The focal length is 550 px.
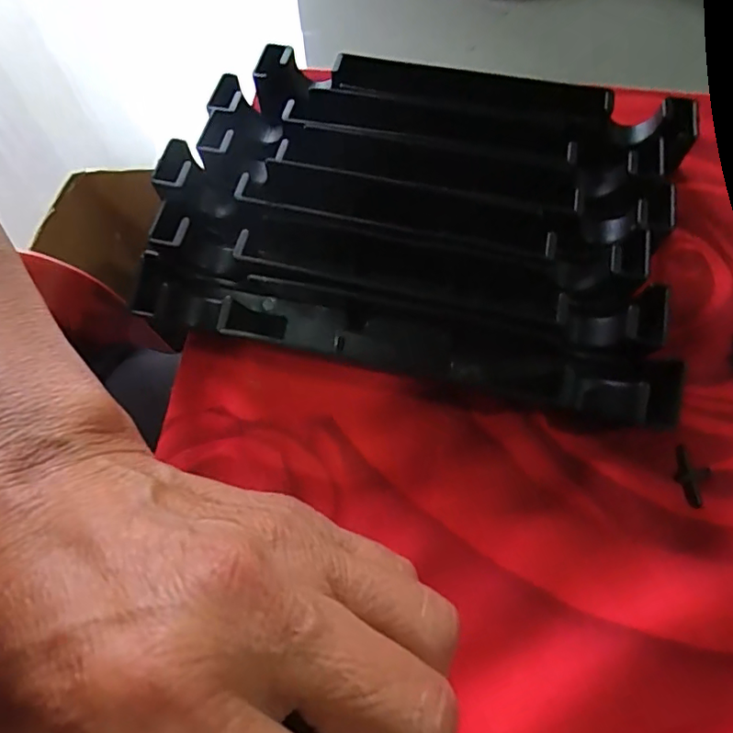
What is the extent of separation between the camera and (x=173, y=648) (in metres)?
0.098

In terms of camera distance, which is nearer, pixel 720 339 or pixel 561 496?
pixel 561 496

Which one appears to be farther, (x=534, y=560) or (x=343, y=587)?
(x=534, y=560)

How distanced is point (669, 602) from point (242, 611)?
0.149 metres

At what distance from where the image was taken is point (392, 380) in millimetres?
220

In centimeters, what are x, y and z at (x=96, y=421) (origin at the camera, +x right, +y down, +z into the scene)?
(-7.9, 1.6, 16.1)

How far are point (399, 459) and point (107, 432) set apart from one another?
0.327 feet

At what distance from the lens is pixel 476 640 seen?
0.592 feet

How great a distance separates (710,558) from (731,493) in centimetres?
2.8

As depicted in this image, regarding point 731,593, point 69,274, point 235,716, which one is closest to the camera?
point 235,716

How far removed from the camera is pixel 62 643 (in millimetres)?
104

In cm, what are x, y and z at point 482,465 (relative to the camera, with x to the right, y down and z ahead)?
(4.3, 3.7, 20.5)

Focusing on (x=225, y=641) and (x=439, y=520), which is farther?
(x=439, y=520)

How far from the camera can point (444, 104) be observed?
0.823 feet

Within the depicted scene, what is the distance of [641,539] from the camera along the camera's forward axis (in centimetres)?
19.4

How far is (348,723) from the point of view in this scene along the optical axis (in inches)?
4.19

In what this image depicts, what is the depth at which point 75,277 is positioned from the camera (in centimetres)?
28.2

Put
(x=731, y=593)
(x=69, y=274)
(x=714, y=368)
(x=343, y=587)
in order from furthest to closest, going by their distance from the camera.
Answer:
(x=69, y=274) → (x=714, y=368) → (x=731, y=593) → (x=343, y=587)

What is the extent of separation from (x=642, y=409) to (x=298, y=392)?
0.408 feet

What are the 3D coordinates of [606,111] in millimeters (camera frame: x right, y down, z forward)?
(108, -114, 247)

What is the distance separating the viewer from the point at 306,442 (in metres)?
0.210

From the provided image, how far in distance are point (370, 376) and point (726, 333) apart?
14.6 centimetres

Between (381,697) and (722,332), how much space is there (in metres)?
0.201
